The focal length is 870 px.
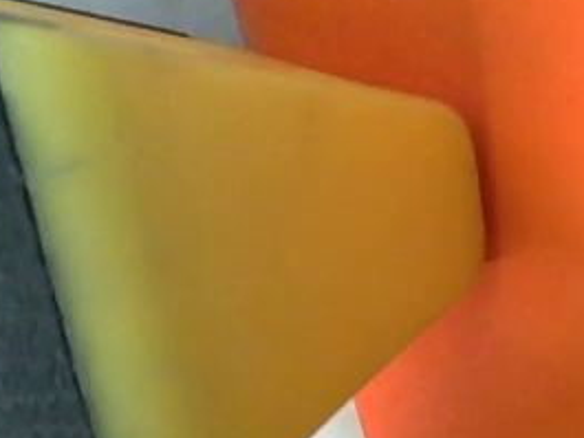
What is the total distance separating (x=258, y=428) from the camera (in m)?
0.051

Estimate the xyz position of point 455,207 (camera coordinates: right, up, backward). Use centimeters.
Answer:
(1.3, 0.1, -6.8)

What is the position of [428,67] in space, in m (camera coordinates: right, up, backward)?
(0.012, 0.013, -0.077)

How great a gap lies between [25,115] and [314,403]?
0.025 m

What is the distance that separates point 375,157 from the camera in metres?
0.061

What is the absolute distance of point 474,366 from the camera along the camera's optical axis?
7.5cm

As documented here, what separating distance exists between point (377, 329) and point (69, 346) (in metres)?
0.024

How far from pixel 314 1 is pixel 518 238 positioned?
0.033m

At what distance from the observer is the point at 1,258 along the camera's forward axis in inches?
1.67

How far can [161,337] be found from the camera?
0.046 metres

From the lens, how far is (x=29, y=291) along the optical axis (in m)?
0.043

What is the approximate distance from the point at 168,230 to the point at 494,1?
3.8 centimetres

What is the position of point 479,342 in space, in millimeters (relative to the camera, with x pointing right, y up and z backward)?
(16, -11, -75)

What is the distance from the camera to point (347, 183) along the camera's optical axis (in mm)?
58

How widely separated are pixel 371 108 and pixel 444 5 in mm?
18

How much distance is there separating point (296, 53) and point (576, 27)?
0.033 m

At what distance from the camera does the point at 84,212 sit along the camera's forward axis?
0.044m

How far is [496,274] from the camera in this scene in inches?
2.85
